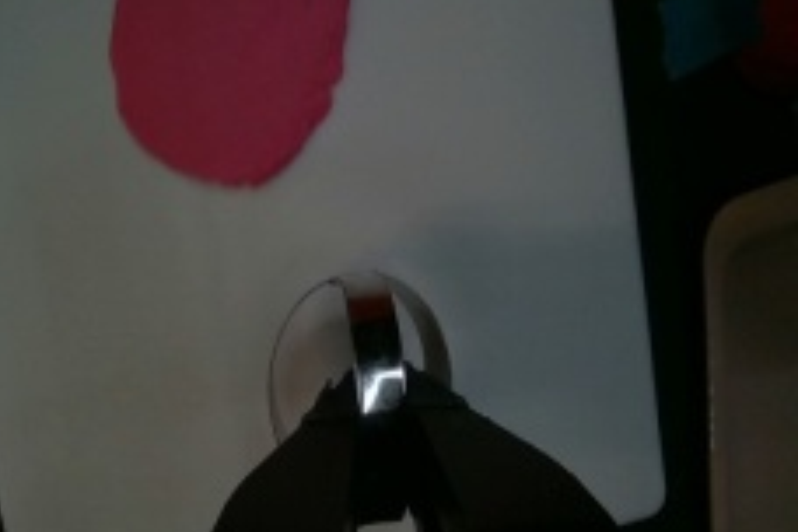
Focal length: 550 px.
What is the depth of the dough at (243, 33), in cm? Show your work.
Physical size ≈ 8.9 cm
Edges: (112, 23), (345, 42)
Apparent size = √((345 − 112)² + (42 − 23)²) = 234 px
Distance from the camera = focal length × physical size / apparent size = 550 × 8.9 / 234 = 20.9 cm
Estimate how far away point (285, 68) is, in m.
0.211
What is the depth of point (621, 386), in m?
0.230
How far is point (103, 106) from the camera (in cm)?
21.1
